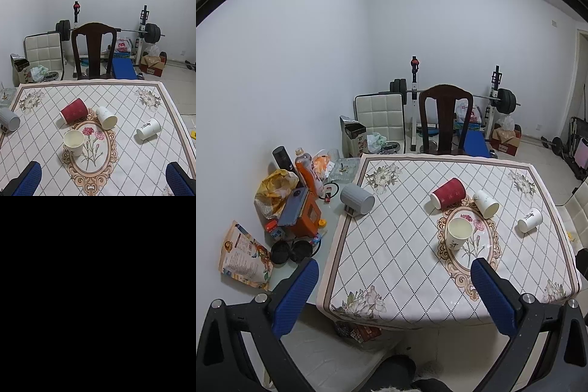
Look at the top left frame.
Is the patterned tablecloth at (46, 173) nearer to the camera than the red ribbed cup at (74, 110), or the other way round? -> patterned tablecloth
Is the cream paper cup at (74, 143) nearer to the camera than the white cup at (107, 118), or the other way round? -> cream paper cup
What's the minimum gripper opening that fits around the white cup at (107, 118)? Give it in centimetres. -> 6.4
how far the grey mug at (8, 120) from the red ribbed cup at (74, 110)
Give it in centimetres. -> 30.0
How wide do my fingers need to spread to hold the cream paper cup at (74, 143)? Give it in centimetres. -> 7.0
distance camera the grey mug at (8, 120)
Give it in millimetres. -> 560
